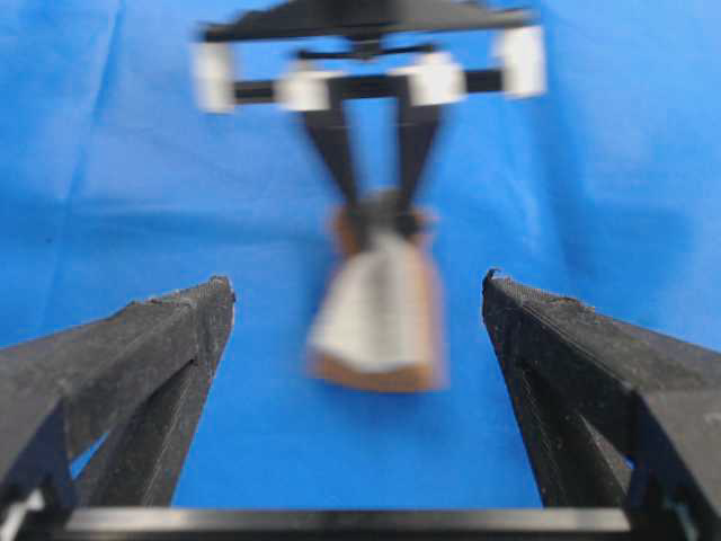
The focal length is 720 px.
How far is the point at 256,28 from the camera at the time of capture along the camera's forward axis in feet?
0.846

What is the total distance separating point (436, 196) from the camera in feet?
1.281

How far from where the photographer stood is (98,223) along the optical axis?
1.328 ft

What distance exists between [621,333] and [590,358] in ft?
0.045

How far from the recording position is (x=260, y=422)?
33.3 cm

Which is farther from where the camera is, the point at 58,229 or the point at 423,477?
the point at 58,229

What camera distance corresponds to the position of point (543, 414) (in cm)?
13.4

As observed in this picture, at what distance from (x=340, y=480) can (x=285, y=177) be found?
0.574 ft

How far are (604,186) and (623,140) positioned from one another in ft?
0.114

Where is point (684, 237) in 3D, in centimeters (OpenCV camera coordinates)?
(16.9, -1.4, 35.9)

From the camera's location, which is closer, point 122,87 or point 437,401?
point 437,401

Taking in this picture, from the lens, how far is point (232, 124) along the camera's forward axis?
17.08 inches

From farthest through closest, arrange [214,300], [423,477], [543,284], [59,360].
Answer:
[543,284] → [423,477] → [214,300] → [59,360]

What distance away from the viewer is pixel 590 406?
0.342ft

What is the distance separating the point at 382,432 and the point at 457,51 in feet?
0.809

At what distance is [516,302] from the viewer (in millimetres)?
139

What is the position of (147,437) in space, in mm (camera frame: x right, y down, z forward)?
(-37, 32, 133)

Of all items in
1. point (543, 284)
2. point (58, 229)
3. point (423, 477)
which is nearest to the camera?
point (423, 477)

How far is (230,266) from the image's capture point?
38.1 cm

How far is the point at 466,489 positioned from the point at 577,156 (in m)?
0.194

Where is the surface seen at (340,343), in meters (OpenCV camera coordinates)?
(-0.003, 0.033, 0.306)

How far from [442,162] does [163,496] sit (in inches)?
11.93

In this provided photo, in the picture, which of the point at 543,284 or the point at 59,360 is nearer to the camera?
the point at 59,360
